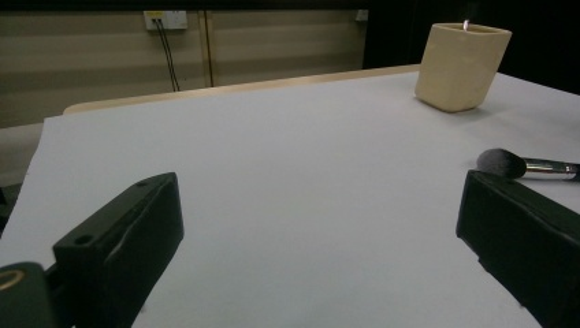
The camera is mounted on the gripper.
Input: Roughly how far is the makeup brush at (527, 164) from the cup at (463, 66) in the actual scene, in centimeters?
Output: 16.6
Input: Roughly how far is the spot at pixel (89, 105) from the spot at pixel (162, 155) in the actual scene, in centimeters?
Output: 23.7
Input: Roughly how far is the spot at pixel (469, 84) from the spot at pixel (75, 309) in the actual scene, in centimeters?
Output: 46.8
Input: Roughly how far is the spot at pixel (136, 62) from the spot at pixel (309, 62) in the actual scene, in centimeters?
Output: 92.6
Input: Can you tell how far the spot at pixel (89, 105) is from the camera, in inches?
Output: 17.6
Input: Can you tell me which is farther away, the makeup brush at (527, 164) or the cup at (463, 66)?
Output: cup
